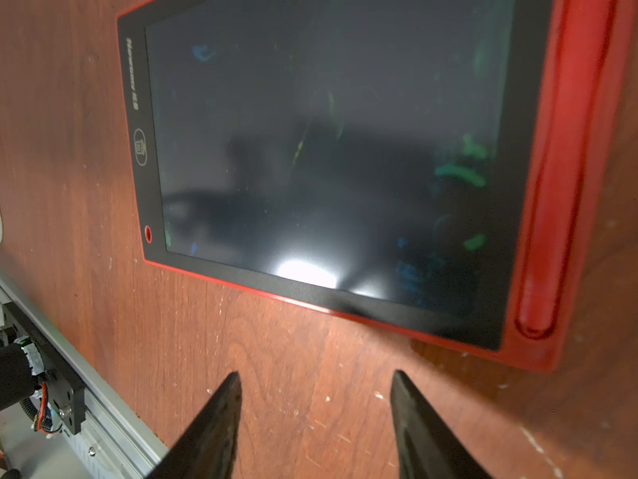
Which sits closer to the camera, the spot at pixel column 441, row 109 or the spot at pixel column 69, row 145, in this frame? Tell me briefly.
The spot at pixel column 441, row 109 is nearer.
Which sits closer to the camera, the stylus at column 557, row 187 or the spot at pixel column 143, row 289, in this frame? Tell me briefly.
The stylus at column 557, row 187 is nearer.
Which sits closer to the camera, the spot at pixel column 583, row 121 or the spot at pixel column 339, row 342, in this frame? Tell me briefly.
The spot at pixel column 583, row 121 is nearer.
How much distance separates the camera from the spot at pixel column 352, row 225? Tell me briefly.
Approximately 105 mm.
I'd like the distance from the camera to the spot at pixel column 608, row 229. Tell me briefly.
The depth is 72 mm.
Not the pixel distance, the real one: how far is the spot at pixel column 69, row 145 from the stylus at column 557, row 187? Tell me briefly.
Roughly 300 mm.
